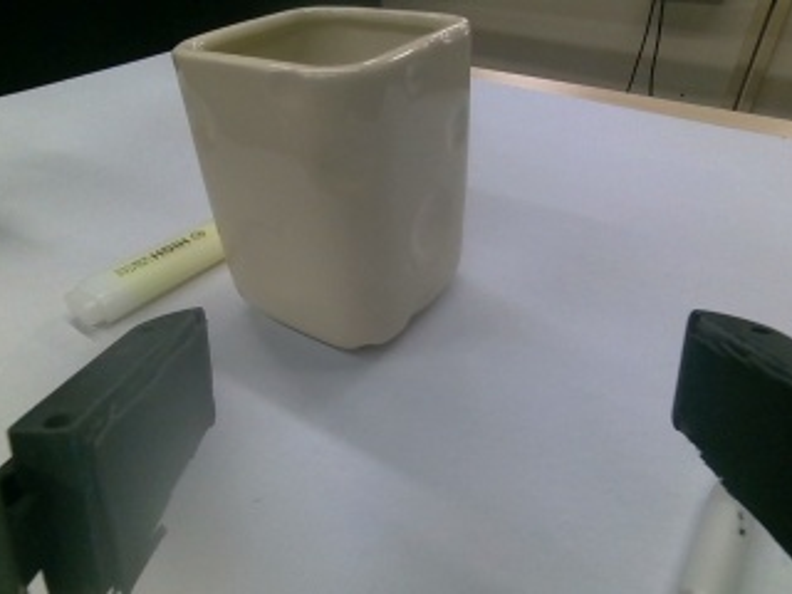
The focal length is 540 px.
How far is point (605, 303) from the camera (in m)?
0.230
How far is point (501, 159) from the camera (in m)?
0.346
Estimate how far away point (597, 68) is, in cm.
137.8
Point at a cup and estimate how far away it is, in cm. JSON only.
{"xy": [325, 90], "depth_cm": 14.4}
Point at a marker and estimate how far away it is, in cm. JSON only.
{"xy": [110, 293], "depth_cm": 22.7}
